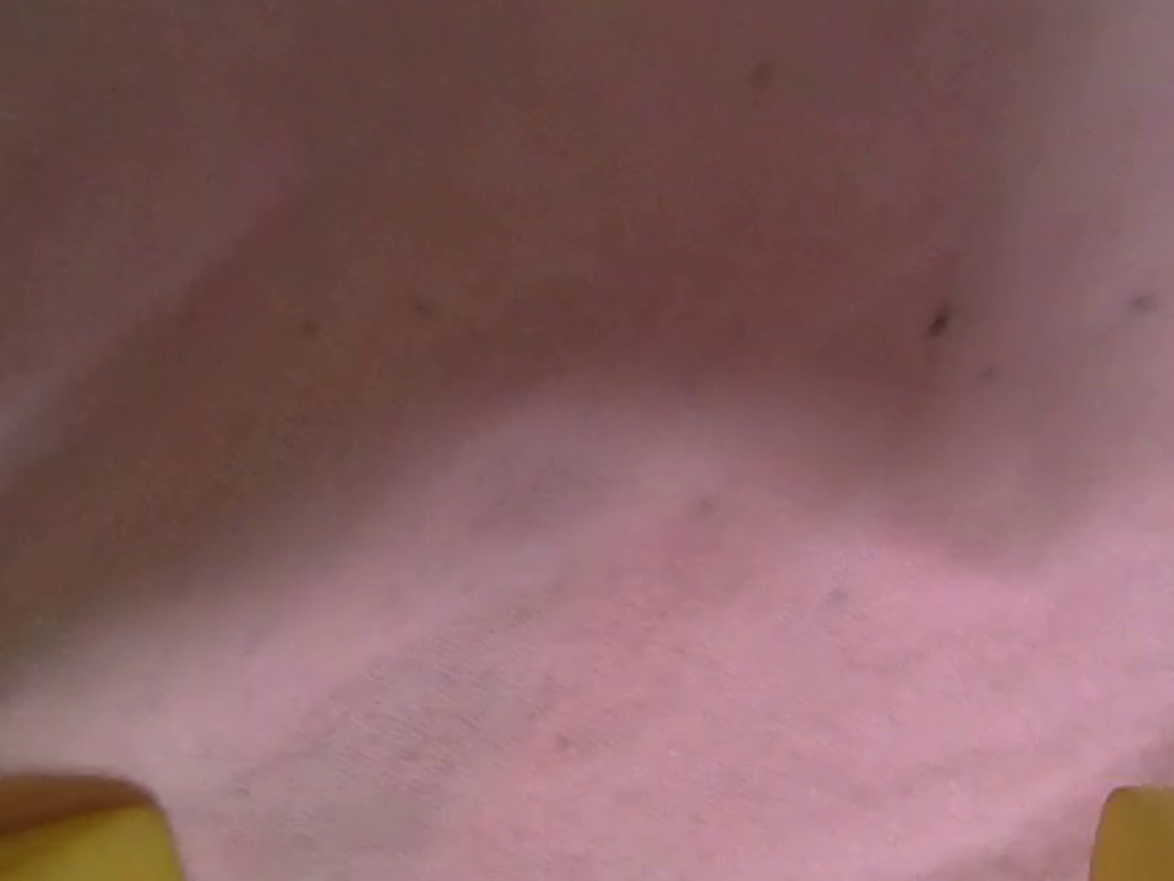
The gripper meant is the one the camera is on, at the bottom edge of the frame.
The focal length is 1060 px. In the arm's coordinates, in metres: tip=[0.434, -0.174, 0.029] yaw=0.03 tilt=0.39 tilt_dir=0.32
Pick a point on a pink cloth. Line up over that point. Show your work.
Pink cloth: at (626, 371)
Where the gripper would land: (583, 770)
Error right in the picture ≈ 0.005 m
Error up in the picture ≈ 0.041 m
Picture right, in the arm's axes = (cos(yaw), sin(yaw)) = (cos(0.03), sin(0.03)) = (1.000, 0.030)
Picture up, in the arm's axes = (-sin(yaw), cos(yaw)) = (-0.030, 1.000)
Move = error right × picture right + error up × picture up = 0.005 × (1.000, 0.030) + 0.041 × (-0.030, 1.000) = (0.004, 0.041) m
Target = tip + move = (0.434, -0.174) + (0.004, 0.041) = (0.438, -0.133) m
Length of the move = √(0.004² + 0.041²) = 0.041 m
Lined up already (within 0.02 m)? 0.041 ≥ 0.02, so no
